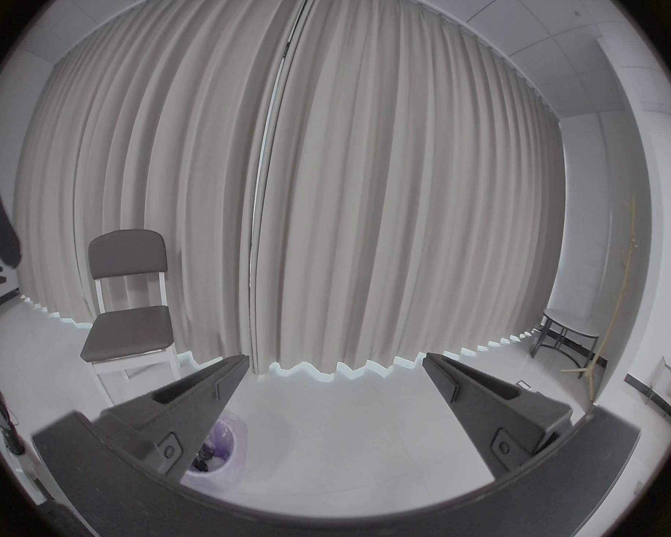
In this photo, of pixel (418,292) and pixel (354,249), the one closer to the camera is pixel (354,249).
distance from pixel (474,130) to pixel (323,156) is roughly 42.8 inches
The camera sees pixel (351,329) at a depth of 42.4 inches.
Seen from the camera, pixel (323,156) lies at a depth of 32.5 inches.
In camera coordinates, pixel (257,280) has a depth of 33.7 inches.
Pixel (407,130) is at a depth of 33.8 inches.
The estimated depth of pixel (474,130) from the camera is 36.6 inches.
